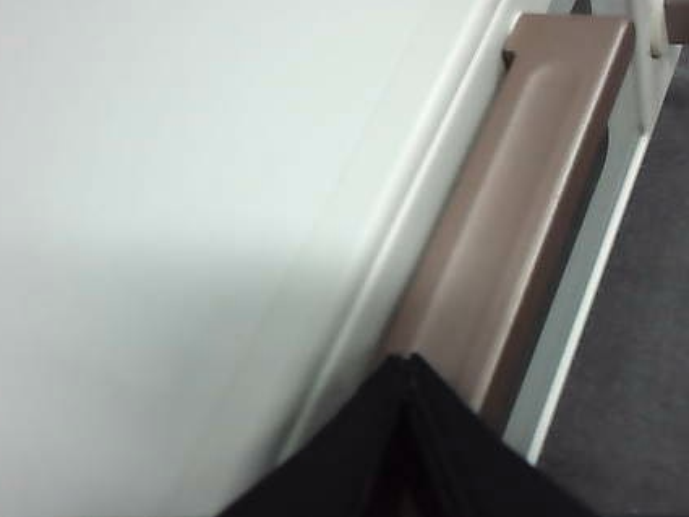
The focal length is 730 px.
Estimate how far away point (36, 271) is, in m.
0.169
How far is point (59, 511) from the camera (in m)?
0.137
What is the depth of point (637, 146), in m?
0.330
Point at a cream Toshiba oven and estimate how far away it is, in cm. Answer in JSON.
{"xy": [255, 120], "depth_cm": 17.0}
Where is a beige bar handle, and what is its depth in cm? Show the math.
Pixel: (475, 302)
Edges: (455, 183), (572, 229)
Span in the image = √((572 − 455)² + (229 − 183)²) = 126 px
True span ≈ 2.6 cm
Distance from the camera = focal length × true span / span in the image = 730 × 2.6 / 126 = 15.1 cm
